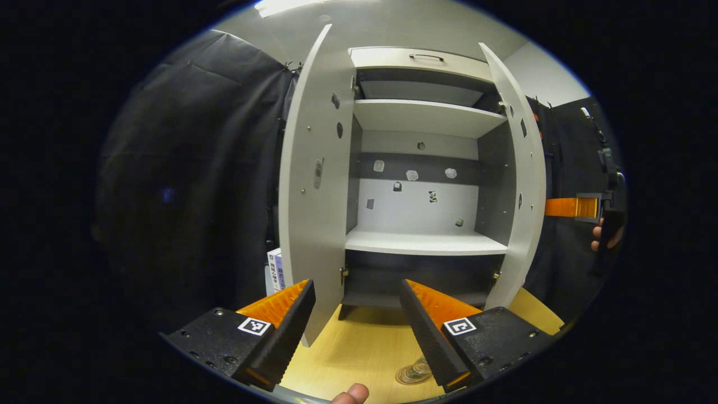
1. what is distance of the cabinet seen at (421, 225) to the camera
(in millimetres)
665 millimetres
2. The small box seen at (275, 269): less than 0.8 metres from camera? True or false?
true
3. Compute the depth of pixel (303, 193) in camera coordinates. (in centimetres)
22.3 centimetres
